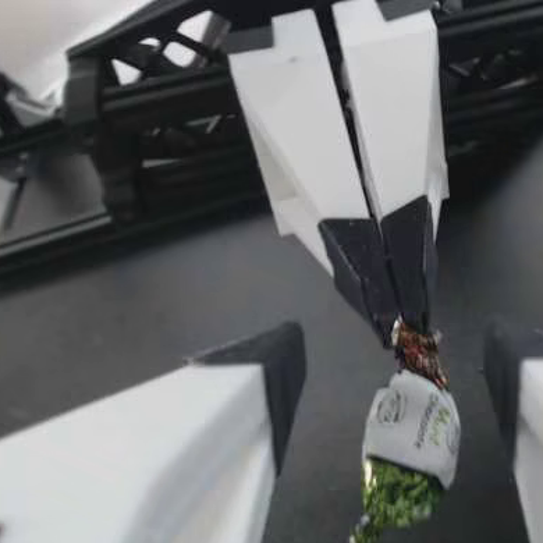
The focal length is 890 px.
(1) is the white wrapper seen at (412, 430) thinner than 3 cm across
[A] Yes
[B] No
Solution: A
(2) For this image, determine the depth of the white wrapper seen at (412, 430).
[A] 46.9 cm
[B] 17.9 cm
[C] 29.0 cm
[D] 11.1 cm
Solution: B
